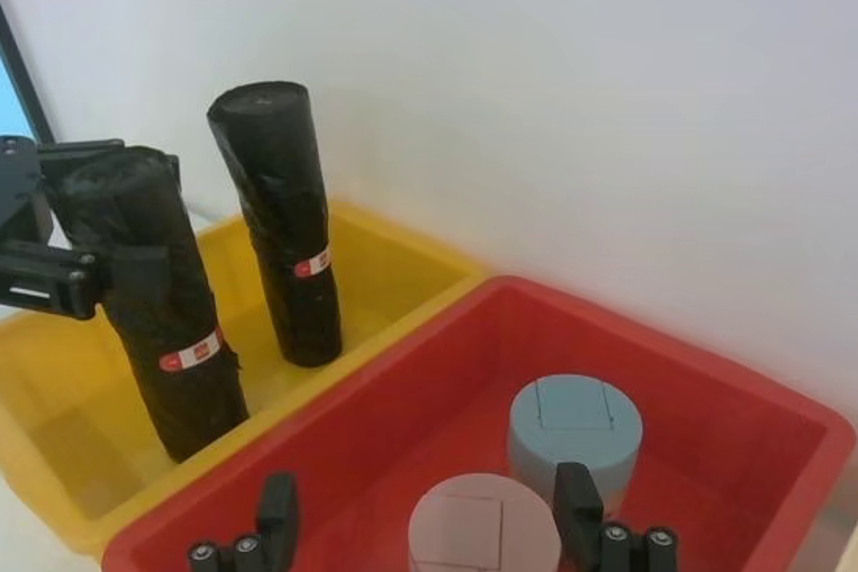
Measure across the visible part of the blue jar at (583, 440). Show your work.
True span: about 4.8 cm
Edge pixels: (508, 437), (639, 443)
Span in pixels = sqrt((639 - 508)^2 + (443 - 437)^2) = 131 px
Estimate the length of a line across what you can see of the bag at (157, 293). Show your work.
True span: about 4.4 cm
Edge pixels: (105, 310), (207, 279)
Span in pixels = sqrt((207 - 105)^2 + (310 - 279)^2) = 107 px
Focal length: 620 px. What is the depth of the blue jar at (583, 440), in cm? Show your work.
Depth = focal length * true span / span in pixels = 620 * 4.8 / 131 = 22.7 cm
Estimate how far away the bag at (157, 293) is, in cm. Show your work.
Depth = focal length * true span / span in pixels = 620 * 4.4 / 107 = 25.5 cm
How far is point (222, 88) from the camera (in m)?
0.459
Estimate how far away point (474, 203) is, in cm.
35.5
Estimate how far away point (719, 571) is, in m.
0.264
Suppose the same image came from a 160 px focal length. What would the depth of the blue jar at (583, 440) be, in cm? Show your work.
Depth = focal length * true span / span in pixels = 160 * 4.8 / 131 = 5.9 cm
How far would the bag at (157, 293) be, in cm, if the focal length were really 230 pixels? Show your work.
Depth = focal length * true span / span in pixels = 230 * 4.4 / 107 = 9.5 cm
